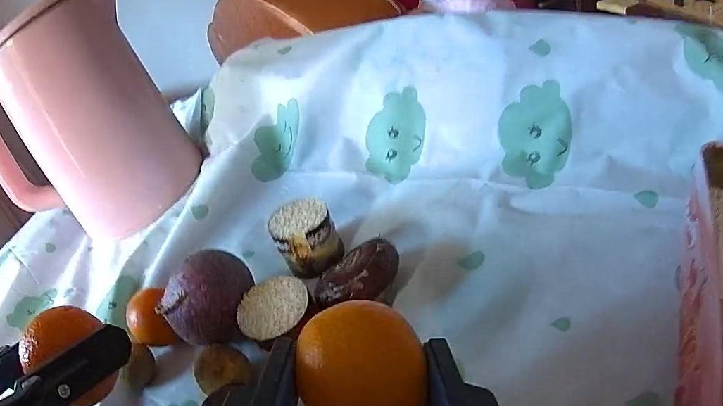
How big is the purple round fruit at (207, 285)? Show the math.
Real size ≈ 4.6 cm
Edge pixels: (196, 345), (215, 249)
Size in the image = √((215 - 196)² + (345 - 249)²) = 98 px
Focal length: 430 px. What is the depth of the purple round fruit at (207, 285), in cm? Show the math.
Distance = focal length · real size / size in the image = 430 · 4.6 / 98 = 20.2 cm
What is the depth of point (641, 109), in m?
0.19
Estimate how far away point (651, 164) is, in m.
0.19
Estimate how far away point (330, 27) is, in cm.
102.7
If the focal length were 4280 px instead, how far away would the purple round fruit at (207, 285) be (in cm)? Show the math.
Distance = focal length · real size / size in the image = 4280 · 4.6 / 98 = 200.9 cm
